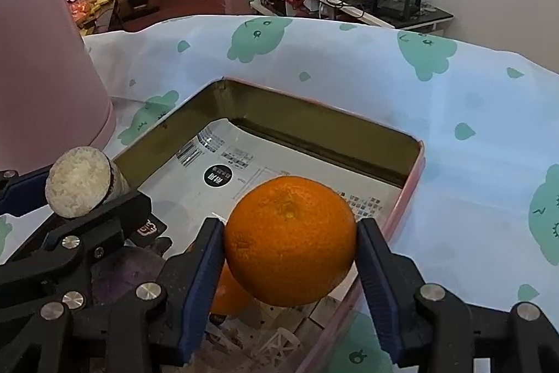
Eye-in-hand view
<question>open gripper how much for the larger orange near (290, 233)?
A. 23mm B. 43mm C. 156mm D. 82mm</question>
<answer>B</answer>
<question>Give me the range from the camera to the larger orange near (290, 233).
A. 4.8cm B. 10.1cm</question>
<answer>B</answer>
